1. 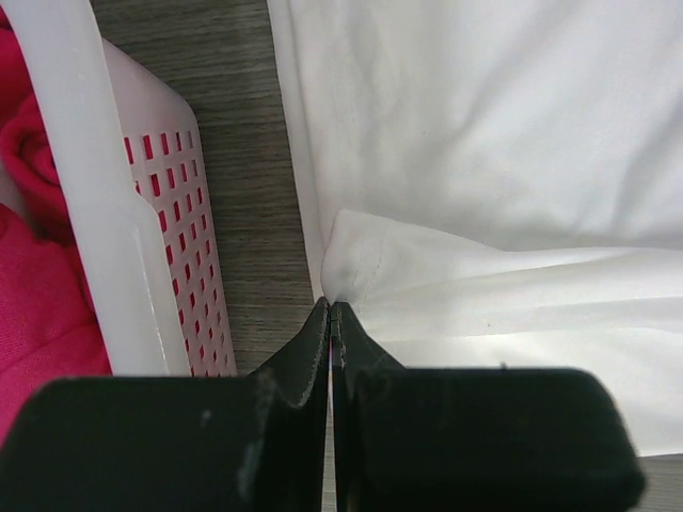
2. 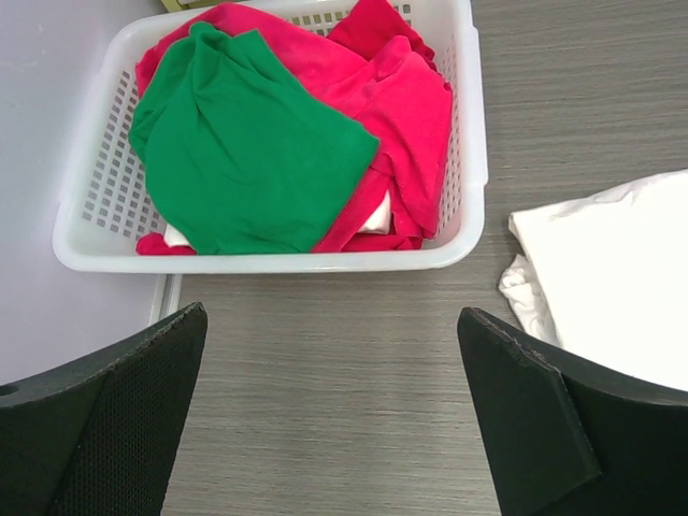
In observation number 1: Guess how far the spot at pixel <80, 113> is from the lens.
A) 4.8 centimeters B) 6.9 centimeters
B) 6.9 centimeters
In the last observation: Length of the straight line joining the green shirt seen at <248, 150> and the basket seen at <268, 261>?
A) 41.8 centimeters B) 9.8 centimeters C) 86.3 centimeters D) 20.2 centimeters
B) 9.8 centimeters
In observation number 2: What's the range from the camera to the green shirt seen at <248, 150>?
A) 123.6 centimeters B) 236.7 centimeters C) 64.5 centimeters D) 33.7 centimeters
D) 33.7 centimeters
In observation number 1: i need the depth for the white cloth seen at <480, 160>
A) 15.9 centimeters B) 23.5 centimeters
A) 15.9 centimeters
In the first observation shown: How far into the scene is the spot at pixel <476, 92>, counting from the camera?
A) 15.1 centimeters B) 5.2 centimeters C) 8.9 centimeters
A) 15.1 centimeters
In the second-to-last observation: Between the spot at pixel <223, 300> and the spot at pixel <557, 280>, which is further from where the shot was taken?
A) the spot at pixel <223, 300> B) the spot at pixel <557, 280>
A) the spot at pixel <223, 300>
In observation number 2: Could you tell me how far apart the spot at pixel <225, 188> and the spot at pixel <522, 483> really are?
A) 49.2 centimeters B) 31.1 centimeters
B) 31.1 centimeters
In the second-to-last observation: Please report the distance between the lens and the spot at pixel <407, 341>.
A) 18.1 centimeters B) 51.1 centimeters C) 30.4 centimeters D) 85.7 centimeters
A) 18.1 centimeters
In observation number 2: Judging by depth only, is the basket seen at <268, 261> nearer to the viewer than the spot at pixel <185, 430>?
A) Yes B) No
A) Yes
